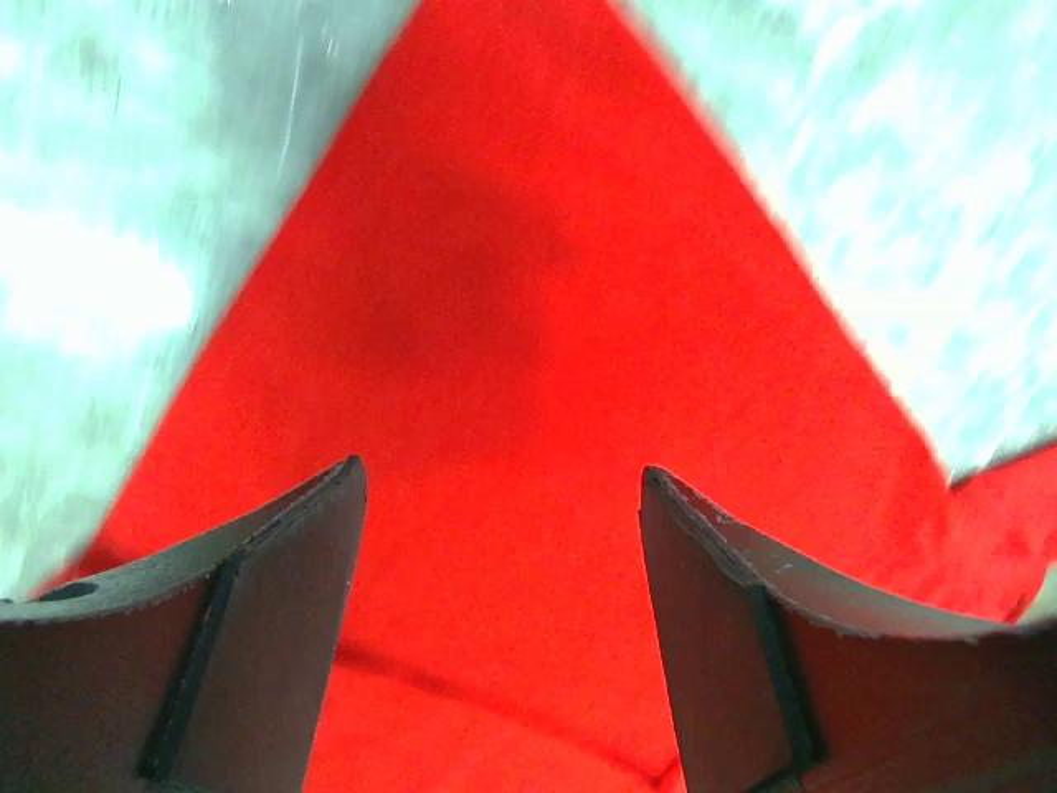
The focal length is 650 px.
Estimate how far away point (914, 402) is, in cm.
32.7
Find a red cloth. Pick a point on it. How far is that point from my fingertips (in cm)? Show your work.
Where the fingertips would meet: at (500, 477), depth ≈ 14.9 cm
Red cloth: at (526, 293), depth ≈ 22.2 cm
Forward = object depth − fingertip depth = 22.2 − 14.9 = 7.3 cm
Right of the fingertips ≈ 0.6 cm
Down from the fingertips ≈ -5.5 cm
Total distance = √(forward² + right² + down²) = √(7.3² + 0.6² + (-5.5)²) = 9.2 cm
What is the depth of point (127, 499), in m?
0.208
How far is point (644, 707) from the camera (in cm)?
37.2
